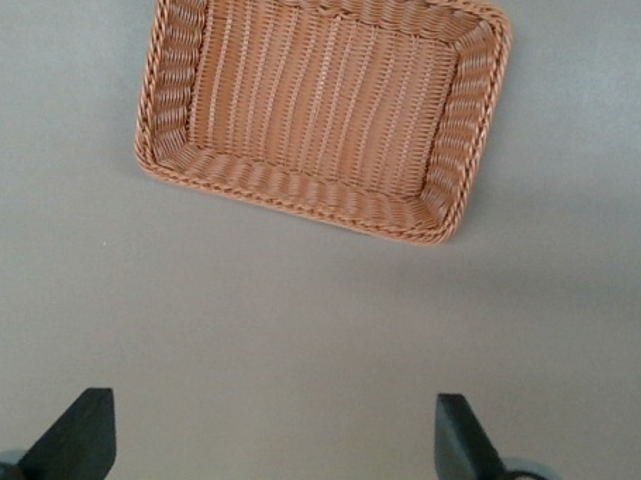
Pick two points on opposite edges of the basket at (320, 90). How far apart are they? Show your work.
Real size ≈ 34.4 cm
Edge pixels: (151, 46), (486, 132)
Size in the image = √((486 - 151)² + (132 - 46)²) = 346 px
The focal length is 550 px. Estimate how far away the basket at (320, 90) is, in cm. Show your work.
Distance = focal length · real size / size in the image = 550 · 34.4 / 346 = 54.7 cm
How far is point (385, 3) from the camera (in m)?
0.543
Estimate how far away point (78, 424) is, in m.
0.128
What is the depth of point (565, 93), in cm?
59.3
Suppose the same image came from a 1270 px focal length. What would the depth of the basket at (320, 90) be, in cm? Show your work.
Distance = focal length · real size / size in the image = 1270 · 34.4 / 346 = 126.3 cm
